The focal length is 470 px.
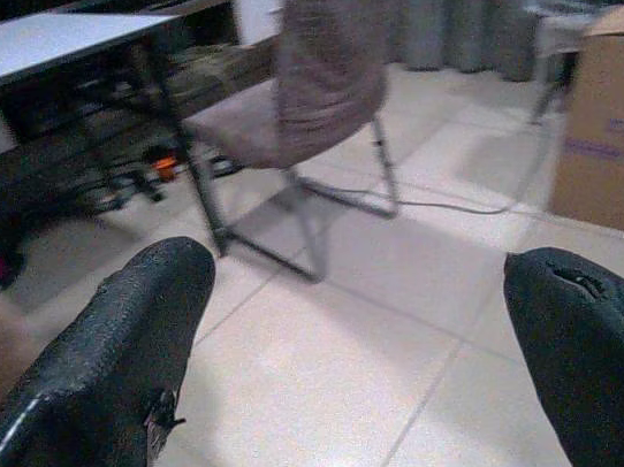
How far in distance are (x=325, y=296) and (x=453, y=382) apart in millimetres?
381

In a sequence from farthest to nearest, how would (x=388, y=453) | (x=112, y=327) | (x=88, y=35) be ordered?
(x=88, y=35) → (x=388, y=453) → (x=112, y=327)

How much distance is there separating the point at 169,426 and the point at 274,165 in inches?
39.94

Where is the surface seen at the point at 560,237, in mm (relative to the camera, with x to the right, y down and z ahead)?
(658, 11, 1229)

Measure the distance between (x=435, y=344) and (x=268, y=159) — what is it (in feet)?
1.830

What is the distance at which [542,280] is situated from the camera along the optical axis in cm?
8.4

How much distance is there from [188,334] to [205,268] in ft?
0.052

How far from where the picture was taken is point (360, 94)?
1070mm

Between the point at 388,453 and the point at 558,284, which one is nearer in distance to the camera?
the point at 558,284

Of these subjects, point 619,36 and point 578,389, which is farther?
point 619,36

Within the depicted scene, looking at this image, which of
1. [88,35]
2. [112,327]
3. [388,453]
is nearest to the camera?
[112,327]

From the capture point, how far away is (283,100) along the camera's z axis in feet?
3.129

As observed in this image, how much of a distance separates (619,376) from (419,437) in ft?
3.000

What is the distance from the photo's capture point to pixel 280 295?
4.050 ft

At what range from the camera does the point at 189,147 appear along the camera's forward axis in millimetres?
1205

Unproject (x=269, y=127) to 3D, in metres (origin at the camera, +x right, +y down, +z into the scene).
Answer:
(-0.100, -0.255, 1.121)

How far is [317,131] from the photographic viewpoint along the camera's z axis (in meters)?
1.031

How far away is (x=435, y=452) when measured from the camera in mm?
862

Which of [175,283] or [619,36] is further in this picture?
[619,36]

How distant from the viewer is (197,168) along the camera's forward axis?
48.95 inches

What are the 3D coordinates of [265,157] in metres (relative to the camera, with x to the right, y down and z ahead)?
(-0.106, -0.175, 1.075)

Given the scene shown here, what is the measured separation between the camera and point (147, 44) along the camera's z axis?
3.361 ft
